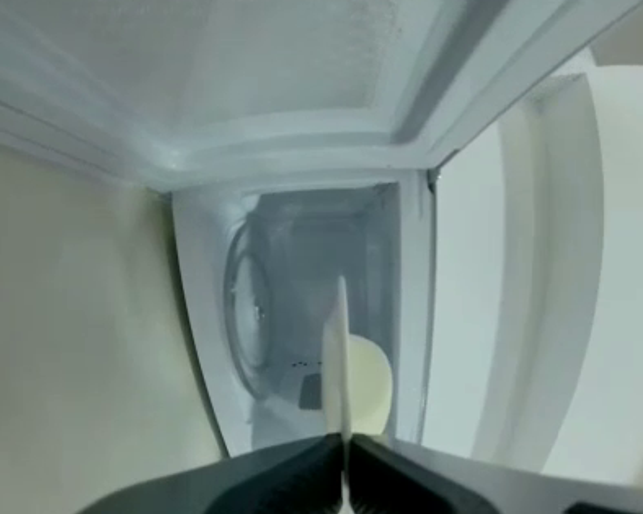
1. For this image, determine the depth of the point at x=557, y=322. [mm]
437 mm.
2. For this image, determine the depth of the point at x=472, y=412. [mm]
523 mm.
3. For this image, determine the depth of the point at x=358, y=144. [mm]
183 mm.
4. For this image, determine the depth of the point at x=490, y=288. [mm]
502 mm.
